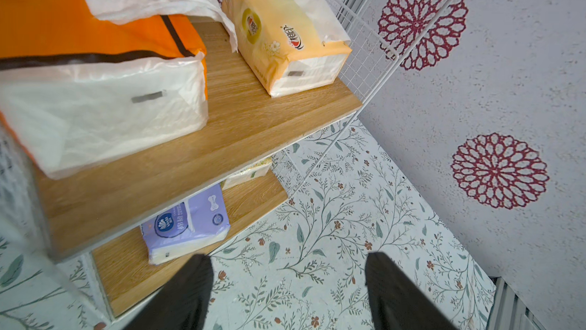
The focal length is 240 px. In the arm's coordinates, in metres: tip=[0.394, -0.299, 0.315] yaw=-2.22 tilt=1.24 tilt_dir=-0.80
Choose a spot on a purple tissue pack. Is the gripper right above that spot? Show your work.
Purple tissue pack: at (192, 225)
Going straight down, the gripper lands at: (198, 329)
Error right in the picture ≈ -0.042 m
Error up in the picture ≈ 0.096 m
Picture right, in the arm's axes = (cos(yaw), sin(yaw)) = (cos(-2.22), sin(-2.22)) = (-0.605, -0.797)
Picture up, in the arm's axes = (-sin(yaw), cos(yaw)) = (0.797, -0.605)
Move = error right * picture right + error up * picture up = -0.042 * (-0.605, -0.797) + 0.096 * (0.797, -0.605) = (0.102, -0.025) m
Target = tip + move = (0.394, -0.299) + (0.102, -0.025) = (0.496, -0.324) m
Length of the move = sqrt(0.102^2 + (-0.025)^2) = 0.105 m
Lined up (within 0.02 m)? 0.105 >= 0.02, so no
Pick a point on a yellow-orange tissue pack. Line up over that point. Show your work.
Yellow-orange tissue pack: at (295, 63)
Going straight down, the gripper lands at: (198, 329)
Error right in the picture ≈ 0.007 m
Error up in the picture ≈ 0.161 m
Picture right, in the arm's axes = (cos(yaw), sin(yaw)) = (cos(-2.22), sin(-2.22)) = (-0.605, -0.797)
Picture up, in the arm's axes = (-sin(yaw), cos(yaw)) = (0.797, -0.605)
Move = error right * picture right + error up * picture up = 0.007 * (-0.605, -0.797) + 0.161 * (0.797, -0.605) = (0.124, -0.103) m
Target = tip + move = (0.394, -0.299) + (0.124, -0.103) = (0.518, -0.402) m
Length of the move = sqrt(0.124^2 + (-0.103)^2) = 0.161 m
Lined up to begin with (within 0.02 m)? 0.161 >= 0.02, so no
